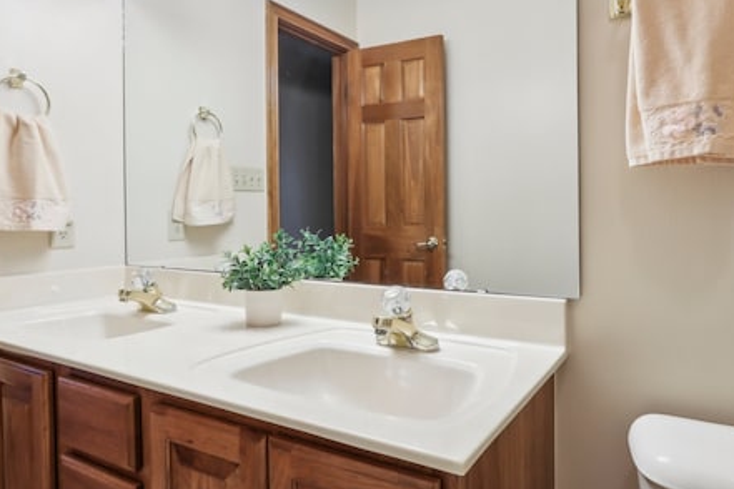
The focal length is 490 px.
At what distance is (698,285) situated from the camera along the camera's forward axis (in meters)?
0.85

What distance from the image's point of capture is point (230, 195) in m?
1.62

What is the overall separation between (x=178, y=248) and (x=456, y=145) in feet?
3.52

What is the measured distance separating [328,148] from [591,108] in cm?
70

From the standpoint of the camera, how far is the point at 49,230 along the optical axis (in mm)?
1530

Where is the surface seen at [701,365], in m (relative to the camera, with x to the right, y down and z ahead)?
(0.62, 0.22, 0.86)

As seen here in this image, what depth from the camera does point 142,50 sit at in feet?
5.73

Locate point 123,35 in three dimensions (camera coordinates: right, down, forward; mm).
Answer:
(-856, -746, 1759)

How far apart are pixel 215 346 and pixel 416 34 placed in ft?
2.84

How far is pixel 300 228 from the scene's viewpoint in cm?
141

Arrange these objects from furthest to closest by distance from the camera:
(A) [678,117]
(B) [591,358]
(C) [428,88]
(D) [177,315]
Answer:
(D) [177,315], (C) [428,88], (B) [591,358], (A) [678,117]

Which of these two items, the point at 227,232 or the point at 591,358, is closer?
the point at 591,358

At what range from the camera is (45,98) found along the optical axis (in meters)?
1.57

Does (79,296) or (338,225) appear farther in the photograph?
(79,296)

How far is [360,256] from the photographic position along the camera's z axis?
4.24 feet

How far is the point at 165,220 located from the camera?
175cm

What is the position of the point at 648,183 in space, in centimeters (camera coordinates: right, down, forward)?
(54, -12, 88)

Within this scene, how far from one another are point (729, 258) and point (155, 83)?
1.76 meters

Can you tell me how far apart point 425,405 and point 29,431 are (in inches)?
33.8

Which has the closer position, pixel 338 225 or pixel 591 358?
pixel 591 358

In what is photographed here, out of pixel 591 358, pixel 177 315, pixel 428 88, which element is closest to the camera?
pixel 591 358

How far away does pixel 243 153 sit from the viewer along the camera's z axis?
157cm

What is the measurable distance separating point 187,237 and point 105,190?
327 millimetres
